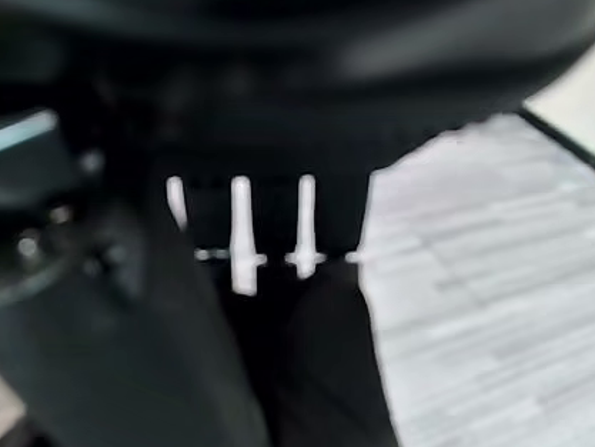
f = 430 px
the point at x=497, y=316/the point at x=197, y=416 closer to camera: the point at x=197, y=416
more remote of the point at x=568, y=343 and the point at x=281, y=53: the point at x=568, y=343
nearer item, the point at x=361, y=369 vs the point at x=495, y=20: the point at x=495, y=20
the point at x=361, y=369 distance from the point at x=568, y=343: 108.2 centimeters
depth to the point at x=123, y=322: 5.5 centimeters
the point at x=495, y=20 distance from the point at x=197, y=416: 6.7 centimeters
